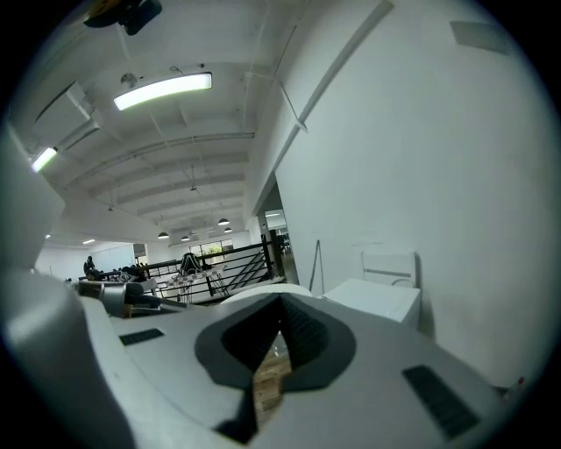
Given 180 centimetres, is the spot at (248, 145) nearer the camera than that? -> Nope
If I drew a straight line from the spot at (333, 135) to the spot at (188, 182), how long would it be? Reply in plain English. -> The spot at (333, 135) and the spot at (188, 182) sit about 477.0 centimetres from each other.
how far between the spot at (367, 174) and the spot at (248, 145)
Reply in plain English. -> The Euclidean distance from the spot at (367, 174) to the spot at (248, 145) measures 329.9 centimetres.
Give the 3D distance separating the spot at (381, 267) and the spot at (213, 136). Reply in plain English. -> From the spot at (381, 267) to the spot at (213, 136) it is 325.6 centimetres.
